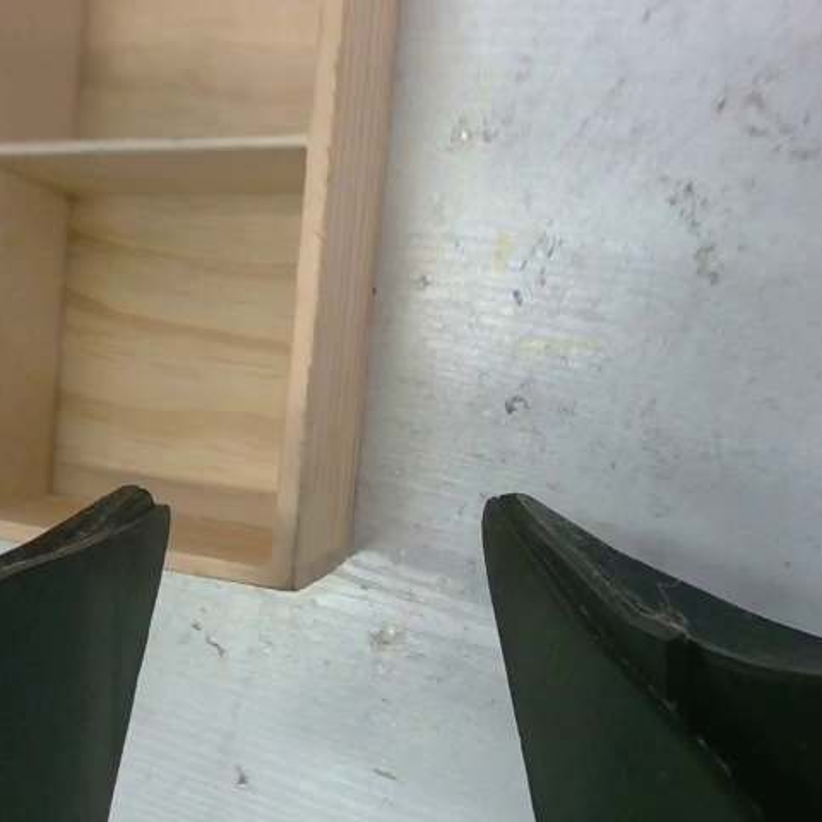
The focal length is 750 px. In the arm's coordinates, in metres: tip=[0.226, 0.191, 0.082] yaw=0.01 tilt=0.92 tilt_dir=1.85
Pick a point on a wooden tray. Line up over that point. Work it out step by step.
Wooden tray: pixel (0, 214)
Spot straight below the gripper: (411, 469)
Offset right in the picture ≈ -0.120 m
Offset up in the picture ≈ 0.079 m
Picture right, in the arm's axes = (cos(yaw), sin(yaw)) = (cos(0.01), sin(0.01)) = (1.000, 0.010)
Picture up, in the arm's axes = (-sin(yaw), cos(yaw)) = (-0.010, 1.000)
Move = offset right × picture right + offset up × picture up = -0.120 × (1.000, 0.010) + 0.079 × (-0.010, 1.000) = (-0.121, 0.078) m
New position = tip + move = (0.226, 0.191) + (-0.121, 0.078) = (0.105, 0.269) m
Distance to move = √((-0.121)² + 0.078²) = 0.144 m
Lined up before the move (within 0.02 m)? 0.144 ≥ 0.02, so no
